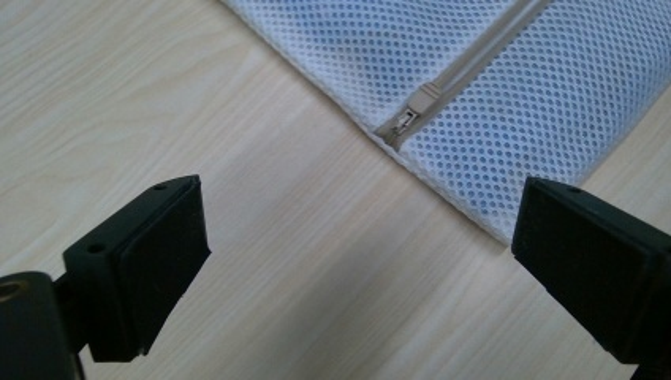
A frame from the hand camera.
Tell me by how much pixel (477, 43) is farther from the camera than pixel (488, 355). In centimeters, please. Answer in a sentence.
Behind pixel (488, 355), at a greater camera distance, sits pixel (477, 43), by 3.1 centimeters.

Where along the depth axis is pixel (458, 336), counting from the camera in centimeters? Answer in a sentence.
Relative to the camera, pixel (458, 336) sits at a depth of 15.0 centimeters.

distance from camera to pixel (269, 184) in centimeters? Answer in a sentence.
Pixel (269, 184) lies at roughly 16.7 centimeters from the camera.

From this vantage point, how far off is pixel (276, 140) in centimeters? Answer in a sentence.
Relative to the camera, pixel (276, 140) sits at a depth of 17.3 centimeters.

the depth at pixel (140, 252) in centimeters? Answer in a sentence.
Pixel (140, 252) sits 6.7 centimeters from the camera.

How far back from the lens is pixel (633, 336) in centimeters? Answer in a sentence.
From where the picture was taken, pixel (633, 336) is about 6.4 centimeters away.

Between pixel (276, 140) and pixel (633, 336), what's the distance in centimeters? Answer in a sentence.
Measured in 3D, the distance from pixel (276, 140) to pixel (633, 336) is 14.9 centimeters.

